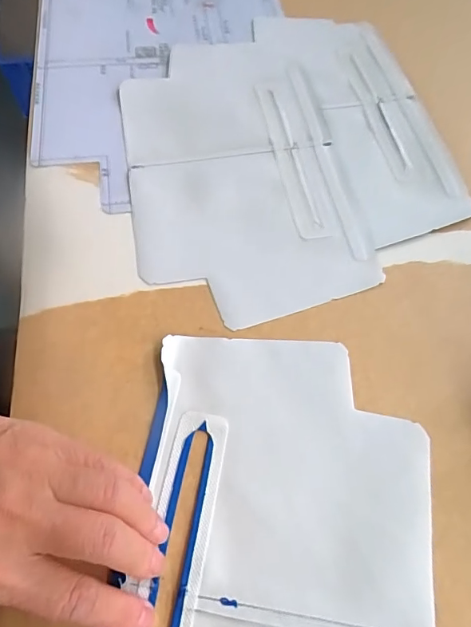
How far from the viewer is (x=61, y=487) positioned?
0.206 metres

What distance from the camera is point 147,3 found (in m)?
0.475

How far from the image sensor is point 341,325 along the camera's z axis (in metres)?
0.308

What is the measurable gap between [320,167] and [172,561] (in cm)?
30.2

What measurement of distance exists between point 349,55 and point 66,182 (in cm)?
29.2

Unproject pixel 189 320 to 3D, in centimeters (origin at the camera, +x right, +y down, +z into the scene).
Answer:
(-3.1, 0.5, 30.4)

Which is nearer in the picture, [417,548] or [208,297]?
[417,548]

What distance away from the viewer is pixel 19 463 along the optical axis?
20.5 cm

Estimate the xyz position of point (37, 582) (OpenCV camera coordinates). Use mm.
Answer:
(-85, 115, 193)

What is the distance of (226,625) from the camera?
0.736 feet

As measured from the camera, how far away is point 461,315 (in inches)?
12.29

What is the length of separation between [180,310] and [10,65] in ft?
4.471

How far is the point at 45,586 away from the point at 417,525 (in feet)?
0.621

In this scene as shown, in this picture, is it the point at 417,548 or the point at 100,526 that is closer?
the point at 100,526

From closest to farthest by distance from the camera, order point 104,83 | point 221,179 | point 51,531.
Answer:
point 51,531 → point 221,179 → point 104,83

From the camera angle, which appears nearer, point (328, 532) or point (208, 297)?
point (328, 532)

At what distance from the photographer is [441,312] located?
0.314 metres

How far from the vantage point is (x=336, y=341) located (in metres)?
0.302

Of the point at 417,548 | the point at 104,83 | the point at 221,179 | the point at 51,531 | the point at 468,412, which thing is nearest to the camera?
the point at 51,531

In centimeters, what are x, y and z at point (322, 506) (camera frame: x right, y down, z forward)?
(4.8, 10.8, 25.2)

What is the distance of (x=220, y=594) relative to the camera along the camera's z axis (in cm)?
23.1

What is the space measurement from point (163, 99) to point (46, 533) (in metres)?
0.352

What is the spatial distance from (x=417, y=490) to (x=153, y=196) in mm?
273
